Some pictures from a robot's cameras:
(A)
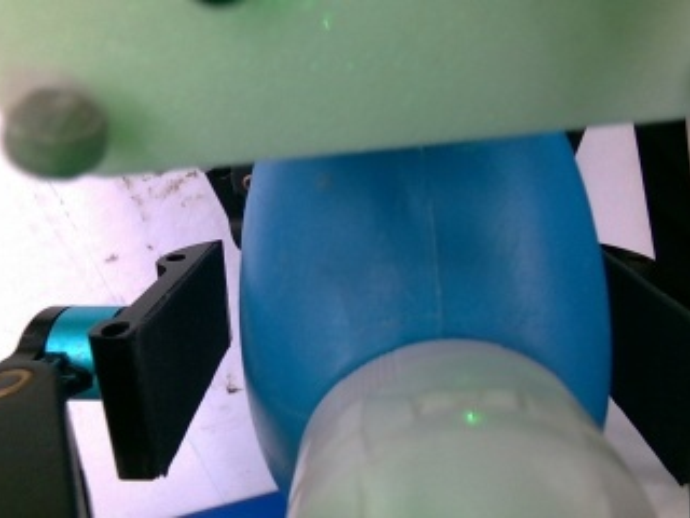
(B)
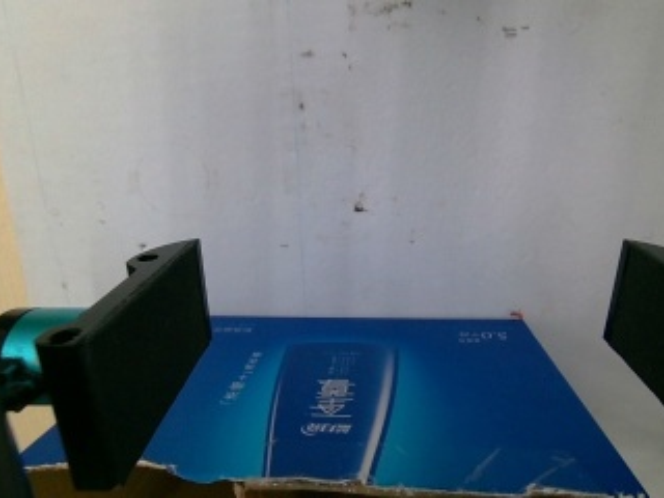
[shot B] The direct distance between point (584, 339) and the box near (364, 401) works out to 0.189 metres.
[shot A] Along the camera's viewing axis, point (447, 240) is 0.067 metres out.
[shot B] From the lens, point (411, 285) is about 0.311 metres away.
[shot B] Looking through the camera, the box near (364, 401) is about 0.216 metres away.
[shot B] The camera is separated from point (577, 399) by 0.211 metres.
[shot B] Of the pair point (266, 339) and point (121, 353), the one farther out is point (266, 339).
